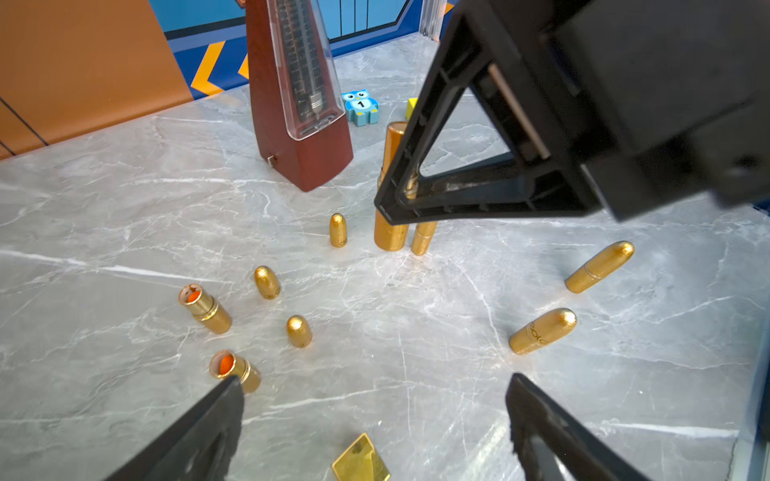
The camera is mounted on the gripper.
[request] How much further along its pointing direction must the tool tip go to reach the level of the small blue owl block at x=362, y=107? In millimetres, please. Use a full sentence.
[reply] Moving straight along its axis, the tool tip reaches the level of the small blue owl block at x=362, y=107 after 402 mm.
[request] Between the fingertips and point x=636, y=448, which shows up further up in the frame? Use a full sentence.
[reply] The fingertips are further up in the frame.
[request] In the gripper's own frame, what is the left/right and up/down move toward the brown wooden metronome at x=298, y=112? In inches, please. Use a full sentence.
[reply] Move the gripper 3.3 in to the left and 2.6 in up.
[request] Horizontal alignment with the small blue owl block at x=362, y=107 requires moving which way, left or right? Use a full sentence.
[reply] To reach the small blue owl block at x=362, y=107, the hand has to go left.
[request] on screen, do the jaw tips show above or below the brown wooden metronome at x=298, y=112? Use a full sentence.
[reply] The jaw tips appear below the brown wooden metronome at x=298, y=112 in the image.
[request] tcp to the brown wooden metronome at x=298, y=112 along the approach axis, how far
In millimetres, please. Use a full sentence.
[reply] The approach depth from the fingertips to the brown wooden metronome at x=298, y=112 is about 251 mm.
